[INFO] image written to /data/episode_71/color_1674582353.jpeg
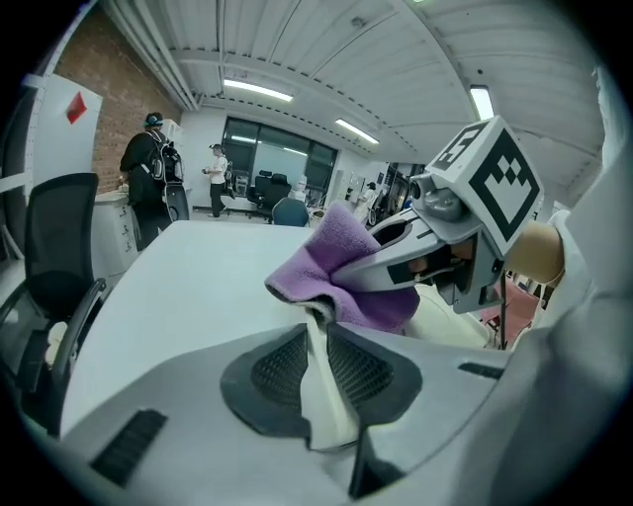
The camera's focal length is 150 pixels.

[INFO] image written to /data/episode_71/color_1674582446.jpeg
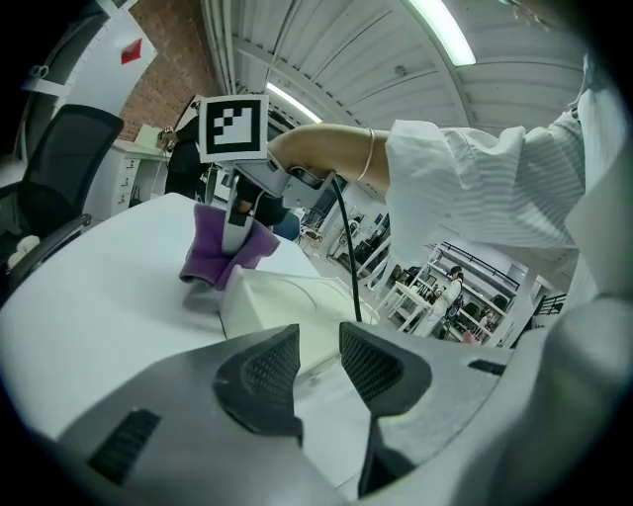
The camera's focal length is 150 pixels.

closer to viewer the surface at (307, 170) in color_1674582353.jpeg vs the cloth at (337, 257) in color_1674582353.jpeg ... The cloth at (337, 257) in color_1674582353.jpeg
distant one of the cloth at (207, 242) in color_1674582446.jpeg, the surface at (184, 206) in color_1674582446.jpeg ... The surface at (184, 206) in color_1674582446.jpeg
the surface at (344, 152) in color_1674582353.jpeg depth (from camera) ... 14.6 ft
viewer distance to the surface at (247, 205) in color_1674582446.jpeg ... 0.5 ft
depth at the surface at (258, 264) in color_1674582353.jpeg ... 1.1 ft
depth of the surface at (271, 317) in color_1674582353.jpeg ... 0.7 ft
